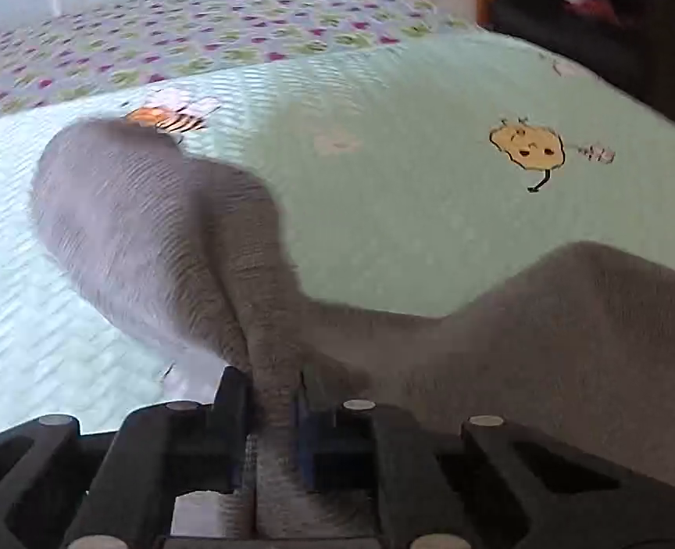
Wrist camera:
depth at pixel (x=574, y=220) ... 45.0 cm
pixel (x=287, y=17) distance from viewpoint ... 100.5 cm
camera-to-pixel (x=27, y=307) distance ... 39.6 cm
